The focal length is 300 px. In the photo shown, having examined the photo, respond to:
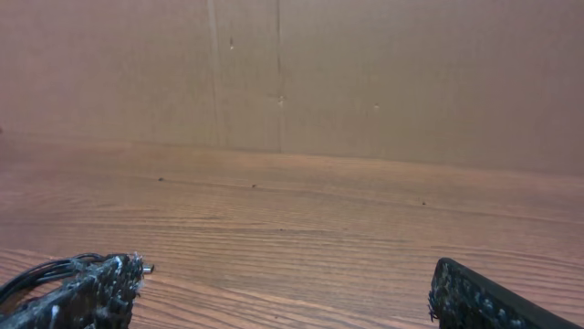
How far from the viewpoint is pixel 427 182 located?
52.4 centimetres

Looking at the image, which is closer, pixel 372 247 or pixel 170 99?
pixel 372 247

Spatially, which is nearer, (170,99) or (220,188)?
(220,188)

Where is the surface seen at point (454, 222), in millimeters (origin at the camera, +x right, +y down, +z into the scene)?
(235, 84, 419)

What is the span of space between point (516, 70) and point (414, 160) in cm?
22.6

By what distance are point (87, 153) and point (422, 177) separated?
2.382 feet

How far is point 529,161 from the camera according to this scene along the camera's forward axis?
0.55 m

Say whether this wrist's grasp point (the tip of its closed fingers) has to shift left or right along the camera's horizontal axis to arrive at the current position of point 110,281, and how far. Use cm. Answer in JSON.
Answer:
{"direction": "left", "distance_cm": 4.7}

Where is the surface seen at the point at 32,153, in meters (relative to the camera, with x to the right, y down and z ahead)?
(-0.601, -0.021, 0.686)

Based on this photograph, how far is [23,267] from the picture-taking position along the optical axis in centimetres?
35.8

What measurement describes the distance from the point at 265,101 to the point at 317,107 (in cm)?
11.1

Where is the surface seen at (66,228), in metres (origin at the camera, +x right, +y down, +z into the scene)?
(-0.323, 0.095, 0.424)

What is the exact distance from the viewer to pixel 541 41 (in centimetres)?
48.2

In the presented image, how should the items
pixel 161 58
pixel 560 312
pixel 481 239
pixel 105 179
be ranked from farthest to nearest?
pixel 161 58 → pixel 105 179 → pixel 481 239 → pixel 560 312

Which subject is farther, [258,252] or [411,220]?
[411,220]

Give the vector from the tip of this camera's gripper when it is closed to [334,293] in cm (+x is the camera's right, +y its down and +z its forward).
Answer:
(4.8, 10.3, 21.8)

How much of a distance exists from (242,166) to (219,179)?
63 millimetres

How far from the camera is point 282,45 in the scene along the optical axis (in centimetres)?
57.5

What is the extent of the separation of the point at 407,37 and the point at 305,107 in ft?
0.74

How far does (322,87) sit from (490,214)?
35.8 centimetres

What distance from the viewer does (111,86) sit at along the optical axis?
0.69 metres

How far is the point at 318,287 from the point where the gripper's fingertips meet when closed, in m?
0.25

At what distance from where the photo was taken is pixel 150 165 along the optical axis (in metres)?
0.61

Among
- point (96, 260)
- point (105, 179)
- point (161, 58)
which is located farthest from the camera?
point (161, 58)

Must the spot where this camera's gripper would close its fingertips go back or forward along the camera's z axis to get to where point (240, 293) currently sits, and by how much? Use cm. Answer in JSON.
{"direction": "forward", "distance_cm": 22.1}

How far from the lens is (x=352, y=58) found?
1.824 feet

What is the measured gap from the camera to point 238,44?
593 mm
